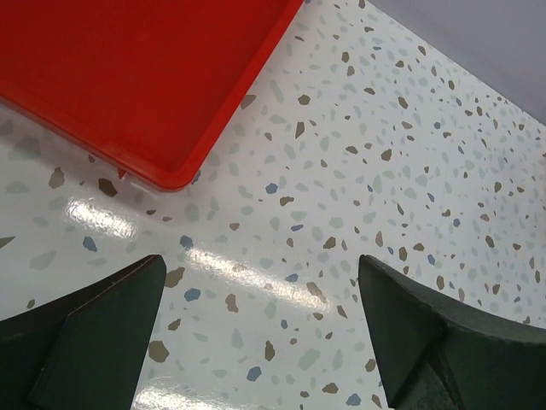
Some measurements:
[request] Work out how far point column 368, row 286 is from the camera's viewpoint. Round it. Tell me briefly.
[reply] About 13 centimetres from the camera.
[request] I'd like to know the distance between point column 270, row 217 and point column 514, row 160. Round it. Answer in a sentence.
[reply] The distance is about 48 centimetres.
[request] How far is point column 485, row 171 away from point column 368, row 286? Round it. Tell me briefly.
[reply] Somewhere around 52 centimetres.
[request] How far is point column 514, row 160 from where the picture was taken? Round it. Answer in a sentence.
[reply] Point column 514, row 160 sits about 58 centimetres away.
